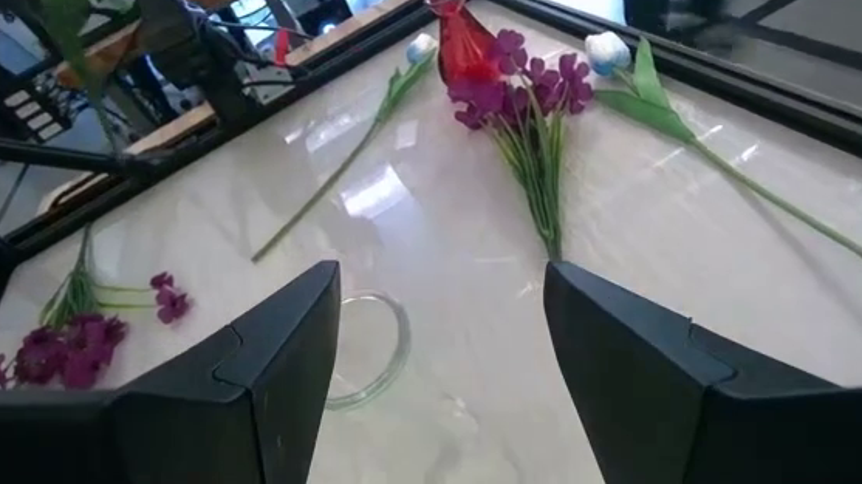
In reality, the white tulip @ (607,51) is 3.2 cm wide.
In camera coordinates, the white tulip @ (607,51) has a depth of 43.4 cm.
